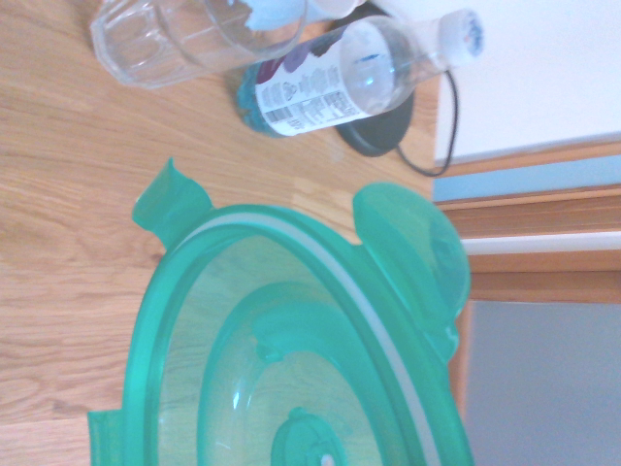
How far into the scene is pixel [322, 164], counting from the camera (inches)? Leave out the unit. 22.6
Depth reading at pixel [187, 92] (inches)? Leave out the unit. 18.2
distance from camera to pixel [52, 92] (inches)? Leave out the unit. 15.3
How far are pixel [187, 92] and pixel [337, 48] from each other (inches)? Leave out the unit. 5.1
